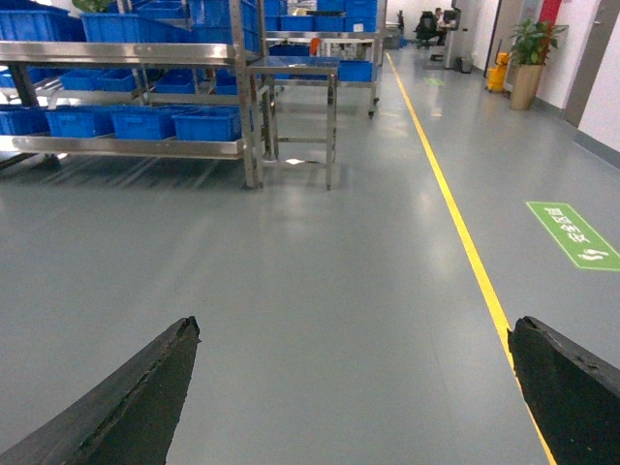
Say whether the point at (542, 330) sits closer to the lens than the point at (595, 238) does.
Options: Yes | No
Yes
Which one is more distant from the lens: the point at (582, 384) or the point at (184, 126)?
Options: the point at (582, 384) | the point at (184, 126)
the point at (184, 126)
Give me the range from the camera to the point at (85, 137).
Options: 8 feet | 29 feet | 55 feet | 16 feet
8 feet
